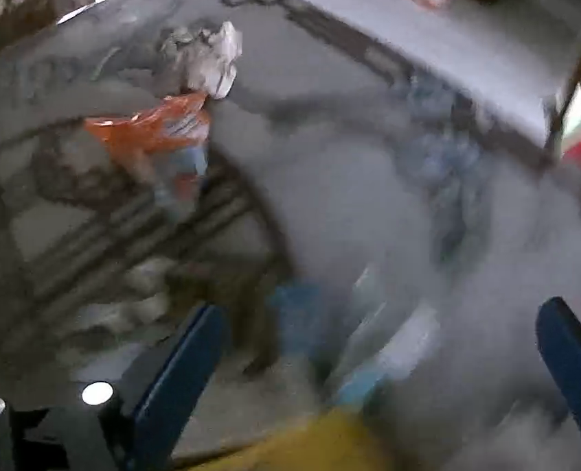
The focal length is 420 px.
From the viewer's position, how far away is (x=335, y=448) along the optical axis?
6.11 inches

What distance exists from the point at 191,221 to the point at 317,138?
12.9 centimetres

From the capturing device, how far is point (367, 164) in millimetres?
335

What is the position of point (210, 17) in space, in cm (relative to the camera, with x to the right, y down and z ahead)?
(-11.4, -27.1, 48.3)

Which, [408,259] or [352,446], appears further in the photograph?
[408,259]

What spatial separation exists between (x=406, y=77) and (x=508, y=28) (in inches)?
78.98

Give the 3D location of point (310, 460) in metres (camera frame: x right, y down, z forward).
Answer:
(0.004, 0.090, 0.152)

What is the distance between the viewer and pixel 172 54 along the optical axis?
1.137 ft

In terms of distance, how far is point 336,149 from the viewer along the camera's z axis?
1.132ft

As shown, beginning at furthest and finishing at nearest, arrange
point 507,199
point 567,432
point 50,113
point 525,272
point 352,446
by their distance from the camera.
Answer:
point 50,113
point 507,199
point 525,272
point 567,432
point 352,446

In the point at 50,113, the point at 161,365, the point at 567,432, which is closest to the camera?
the point at 161,365

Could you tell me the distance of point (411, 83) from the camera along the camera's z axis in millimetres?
392

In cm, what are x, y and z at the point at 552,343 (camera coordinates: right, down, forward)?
(6.7, 3.1, 9.3)

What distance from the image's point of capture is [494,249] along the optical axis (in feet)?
0.930

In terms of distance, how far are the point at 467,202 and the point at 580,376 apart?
250mm

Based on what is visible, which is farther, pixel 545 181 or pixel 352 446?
pixel 545 181

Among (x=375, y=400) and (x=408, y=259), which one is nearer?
(x=375, y=400)

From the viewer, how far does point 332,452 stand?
0.505ft

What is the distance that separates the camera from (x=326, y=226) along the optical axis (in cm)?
30.4

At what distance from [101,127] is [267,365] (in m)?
0.223

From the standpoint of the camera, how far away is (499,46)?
5.715 ft

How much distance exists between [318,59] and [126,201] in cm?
24.5

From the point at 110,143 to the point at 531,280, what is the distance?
33.6 cm
